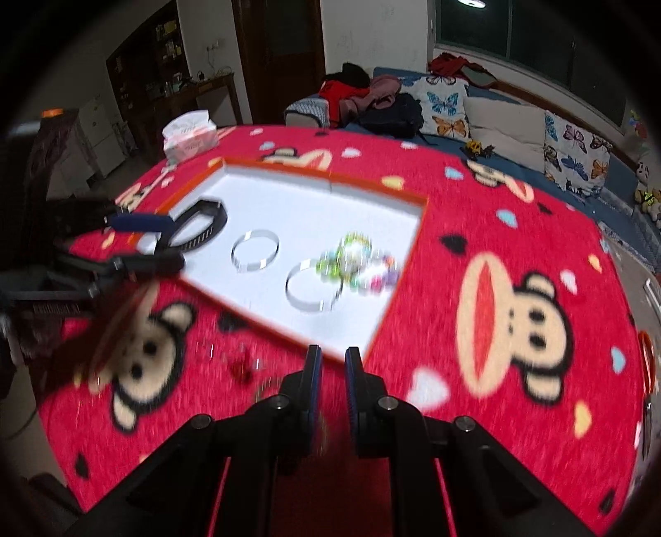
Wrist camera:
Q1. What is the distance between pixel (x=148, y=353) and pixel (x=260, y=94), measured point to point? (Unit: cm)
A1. Approximately 265.5 centimeters

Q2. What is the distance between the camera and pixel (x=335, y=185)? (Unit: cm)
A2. Approximately 28.5 centimeters

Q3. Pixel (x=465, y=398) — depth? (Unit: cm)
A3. Approximately 15.4 centimeters

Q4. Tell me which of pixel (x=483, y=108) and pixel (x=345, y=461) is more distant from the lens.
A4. Pixel (x=483, y=108)

